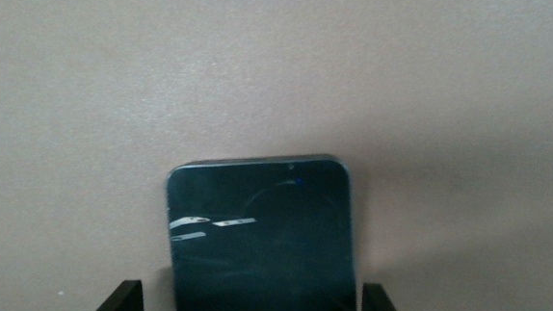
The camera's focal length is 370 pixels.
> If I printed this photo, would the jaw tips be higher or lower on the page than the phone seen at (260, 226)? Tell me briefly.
The jaw tips are lower in the photo.
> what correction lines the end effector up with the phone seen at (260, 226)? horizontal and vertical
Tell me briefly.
Roughly 0.3 centimetres to the right and 3.4 centimetres up.
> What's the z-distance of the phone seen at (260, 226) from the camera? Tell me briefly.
It's about 14.5 centimetres away.
